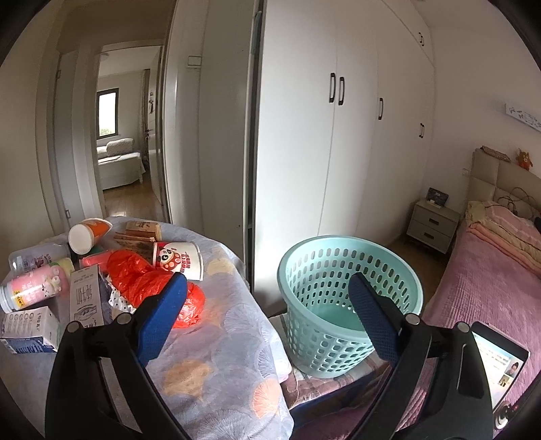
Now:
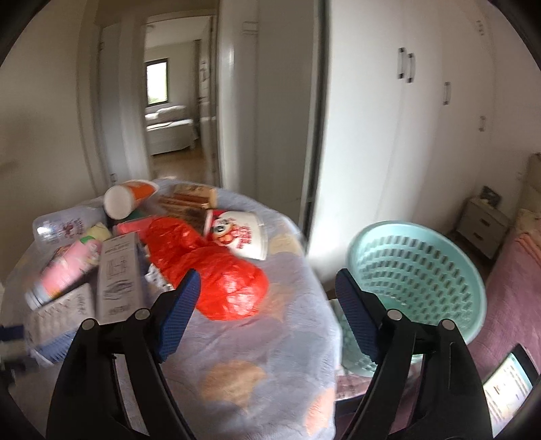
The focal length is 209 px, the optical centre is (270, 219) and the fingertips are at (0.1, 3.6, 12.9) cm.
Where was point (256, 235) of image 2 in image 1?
[194, 261]
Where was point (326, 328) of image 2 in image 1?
[258, 329]
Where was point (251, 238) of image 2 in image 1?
[189, 263]
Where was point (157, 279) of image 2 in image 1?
[118, 303]
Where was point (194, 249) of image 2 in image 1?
[145, 273]
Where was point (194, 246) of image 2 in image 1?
[144, 271]
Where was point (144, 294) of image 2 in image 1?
[107, 316]
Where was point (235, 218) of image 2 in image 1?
[176, 248]
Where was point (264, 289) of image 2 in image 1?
[202, 302]
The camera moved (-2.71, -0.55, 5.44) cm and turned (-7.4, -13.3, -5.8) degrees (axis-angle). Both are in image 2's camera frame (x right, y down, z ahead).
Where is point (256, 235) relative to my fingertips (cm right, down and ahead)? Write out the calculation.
Match in image 1: (194, 261)
Lens distortion: too large to triangulate
Depth: about 25.0 cm
Right of the camera = (x - centre x) * depth / focal length = (256 - 270) * 25.0 / 209 = -1.7 cm
Down from the camera = (y - centre y) * depth / focal length = (235 - 219) * 25.0 / 209 = 1.9 cm
From the fingertips = (right, down, depth) - fingertips = (-1.7, 1.9, 25.0) - (0.1, 3.6, 12.9) = (-1.8, -1.7, 12.1) cm
Between the fingers? no
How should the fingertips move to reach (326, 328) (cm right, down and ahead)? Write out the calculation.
Match in image 1: (258, 329)
Lens distortion: too large to triangulate
Depth: about 17.9 cm
Right of the camera: about 5.5 cm
Down from the camera: about 10.6 cm
From the fingertips = (right, down, depth) - fingertips = (5.5, 10.6, 17.9) - (0.1, 3.6, 12.9) = (5.4, 7.0, 5.0) cm
Between the fingers? no
